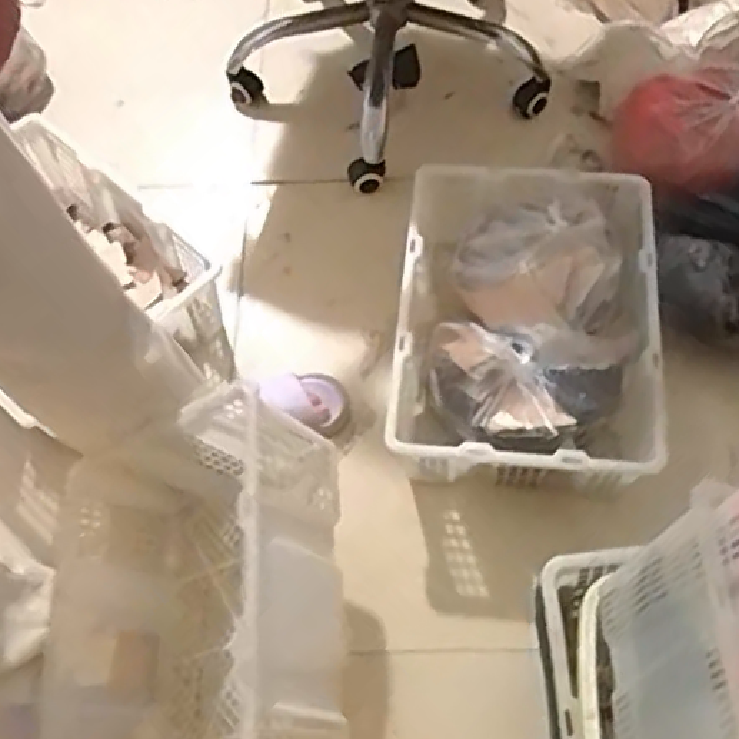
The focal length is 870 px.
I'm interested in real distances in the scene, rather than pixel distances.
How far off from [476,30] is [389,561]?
919mm

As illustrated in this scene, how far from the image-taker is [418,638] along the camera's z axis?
114.6 centimetres

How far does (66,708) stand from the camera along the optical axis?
1.05 m

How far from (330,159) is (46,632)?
90.1 cm

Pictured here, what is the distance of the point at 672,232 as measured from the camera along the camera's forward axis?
1330 mm

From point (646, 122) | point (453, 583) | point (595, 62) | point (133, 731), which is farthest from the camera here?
point (595, 62)

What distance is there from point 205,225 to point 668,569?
103.3 centimetres

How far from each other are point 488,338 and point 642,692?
1.890 feet

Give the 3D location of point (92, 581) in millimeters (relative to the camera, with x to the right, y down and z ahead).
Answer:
(-358, 273, 1150)

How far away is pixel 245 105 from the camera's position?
161.5 cm

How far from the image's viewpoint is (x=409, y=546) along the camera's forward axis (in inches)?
47.71

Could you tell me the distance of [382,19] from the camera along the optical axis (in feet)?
4.86

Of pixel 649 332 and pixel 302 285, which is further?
pixel 302 285

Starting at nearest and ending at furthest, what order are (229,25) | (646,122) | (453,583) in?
1. (453,583)
2. (646,122)
3. (229,25)

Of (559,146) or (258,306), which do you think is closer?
(258,306)

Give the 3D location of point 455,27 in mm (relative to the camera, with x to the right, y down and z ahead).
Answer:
(150, -597, 1484)

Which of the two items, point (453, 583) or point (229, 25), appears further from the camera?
point (229, 25)

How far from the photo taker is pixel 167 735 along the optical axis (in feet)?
3.54

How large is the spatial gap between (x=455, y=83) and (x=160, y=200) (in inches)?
24.36

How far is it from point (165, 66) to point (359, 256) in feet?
1.90

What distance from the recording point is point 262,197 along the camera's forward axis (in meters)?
1.55

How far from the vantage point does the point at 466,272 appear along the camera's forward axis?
4.217 feet

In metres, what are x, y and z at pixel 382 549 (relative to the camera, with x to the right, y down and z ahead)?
(0.018, 0.248, 1.212)
